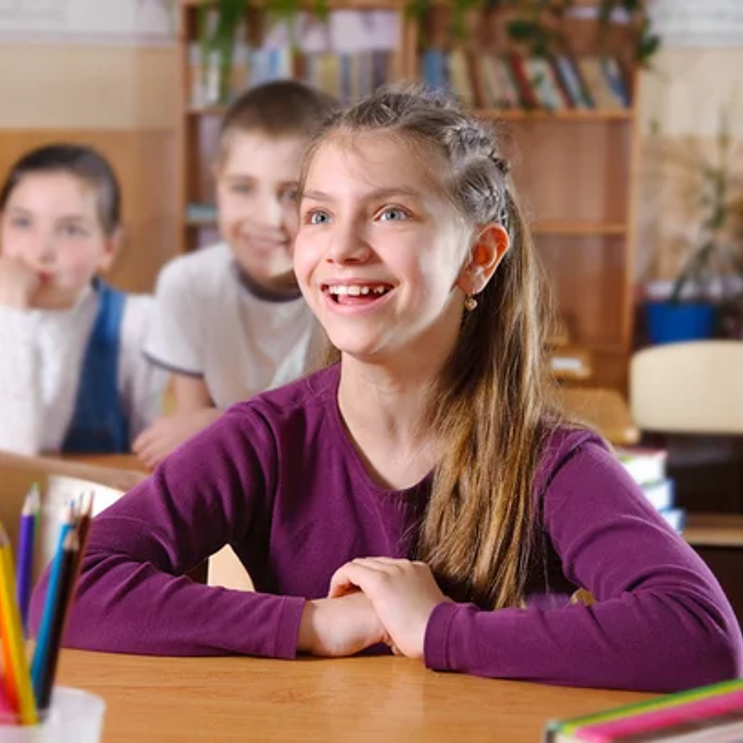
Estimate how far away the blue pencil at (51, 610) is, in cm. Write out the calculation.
Edge pixels: (67, 520), (34, 689)
Real span across the view ≈ 8.8 cm
Span in pixels = √((67 - 34)² + (689 - 520)²) = 172 px
Focal length ≈ 2250 px
Distance = focal length × real span / span in pixels = 2250 × 8.8 / 172 = 115.1 cm
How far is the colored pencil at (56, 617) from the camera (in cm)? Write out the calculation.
Edge pixels: (72, 525), (37, 708)
Real span across the view ≈ 9.5 cm
Span in pixels = √((72 - 37)² + (708 - 525)²) = 186 px
Distance = focal length × real span / span in pixels = 2250 × 9.5 / 186 = 114.9 cm
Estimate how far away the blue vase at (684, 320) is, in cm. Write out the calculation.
Edge pixels: (644, 320), (715, 314)
Real span across the view ≈ 17.6 cm
Span in pixels = √((715 - 644)² + (320 - 314)²) = 71 px
Distance = focal length × real span / span in pixels = 2250 × 17.6 / 71 = 557.7 cm
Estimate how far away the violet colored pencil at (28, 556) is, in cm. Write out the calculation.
Edge pixels: (35, 482), (22, 621)
Real span across the view ≈ 7.1 cm
Span in pixels = √((35 - 22)² + (621 - 482)²) = 140 px
Distance = focal length × real span / span in pixels = 2250 × 7.1 / 140 = 114.1 cm
